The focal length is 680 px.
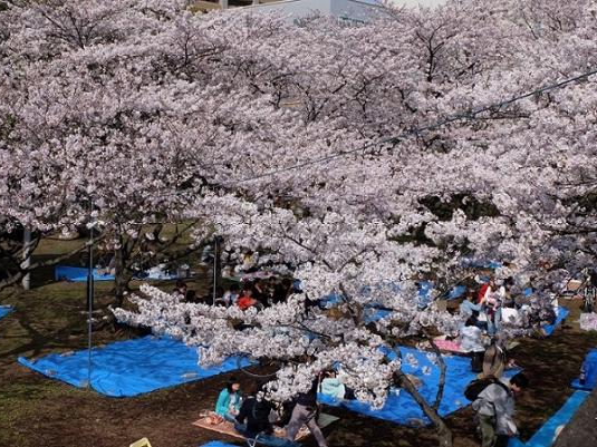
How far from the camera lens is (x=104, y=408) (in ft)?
37.4

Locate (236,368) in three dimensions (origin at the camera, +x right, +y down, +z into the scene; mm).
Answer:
(-1256, 2914, 13726)

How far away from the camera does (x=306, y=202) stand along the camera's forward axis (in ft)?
54.6

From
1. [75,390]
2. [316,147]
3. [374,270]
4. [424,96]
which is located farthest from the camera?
[424,96]

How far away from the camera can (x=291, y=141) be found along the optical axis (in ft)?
59.9

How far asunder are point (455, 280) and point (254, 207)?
3.00m

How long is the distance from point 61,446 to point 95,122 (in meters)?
7.24

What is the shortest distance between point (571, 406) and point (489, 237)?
13.2 ft

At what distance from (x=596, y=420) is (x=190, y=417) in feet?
24.5

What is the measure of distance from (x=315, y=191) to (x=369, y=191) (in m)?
1.70

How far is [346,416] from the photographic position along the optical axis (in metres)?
11.4

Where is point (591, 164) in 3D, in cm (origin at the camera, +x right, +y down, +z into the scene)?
(387, -78, 909)

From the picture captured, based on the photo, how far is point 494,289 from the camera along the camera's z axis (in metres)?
15.5

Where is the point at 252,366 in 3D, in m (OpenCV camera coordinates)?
(-0.93, 2.92, 13.95)

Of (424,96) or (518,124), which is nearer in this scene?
(518,124)

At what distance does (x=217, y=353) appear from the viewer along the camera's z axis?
27.6ft

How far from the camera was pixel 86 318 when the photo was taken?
17146 mm

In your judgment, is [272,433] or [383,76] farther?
[383,76]

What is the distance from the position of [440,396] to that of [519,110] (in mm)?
12266

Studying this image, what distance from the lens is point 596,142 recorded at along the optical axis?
376 inches

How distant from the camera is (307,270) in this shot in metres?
8.04

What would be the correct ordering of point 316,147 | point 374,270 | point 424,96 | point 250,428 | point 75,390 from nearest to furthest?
1. point 374,270
2. point 250,428
3. point 75,390
4. point 316,147
5. point 424,96

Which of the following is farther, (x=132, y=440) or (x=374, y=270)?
(x=132, y=440)
